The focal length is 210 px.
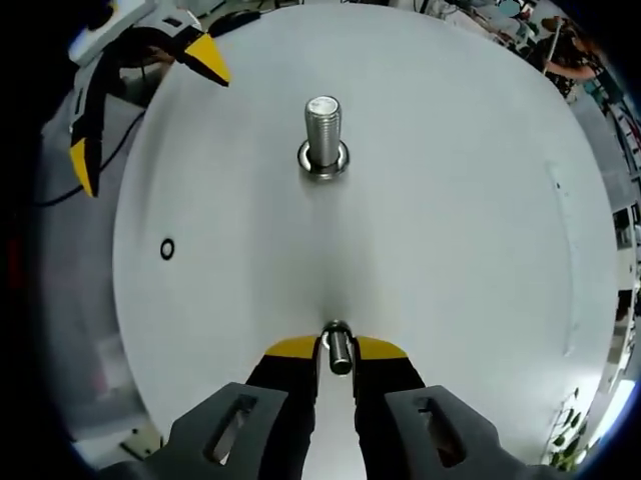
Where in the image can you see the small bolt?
(340, 350)

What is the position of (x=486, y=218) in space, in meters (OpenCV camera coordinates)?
(0.139, -0.023, 0.149)

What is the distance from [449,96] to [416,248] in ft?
0.63

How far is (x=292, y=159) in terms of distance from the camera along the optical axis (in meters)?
0.15

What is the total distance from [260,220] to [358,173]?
0.08 meters

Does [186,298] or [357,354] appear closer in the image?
[357,354]

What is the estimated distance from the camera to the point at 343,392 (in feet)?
0.42

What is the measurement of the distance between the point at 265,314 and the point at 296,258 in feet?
0.15

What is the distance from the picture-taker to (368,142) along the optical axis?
15.8cm

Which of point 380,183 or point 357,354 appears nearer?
point 357,354

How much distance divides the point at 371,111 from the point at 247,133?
0.368ft

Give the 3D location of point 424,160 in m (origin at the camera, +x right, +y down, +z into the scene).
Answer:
(0.080, -0.071, 0.156)

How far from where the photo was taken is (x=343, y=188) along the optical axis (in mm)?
151

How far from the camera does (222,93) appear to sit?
0.17 m

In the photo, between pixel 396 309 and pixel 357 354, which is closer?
pixel 357 354

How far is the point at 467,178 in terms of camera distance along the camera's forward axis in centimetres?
15.4

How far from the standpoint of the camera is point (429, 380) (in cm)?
12.9

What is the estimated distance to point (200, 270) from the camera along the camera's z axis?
0.14m
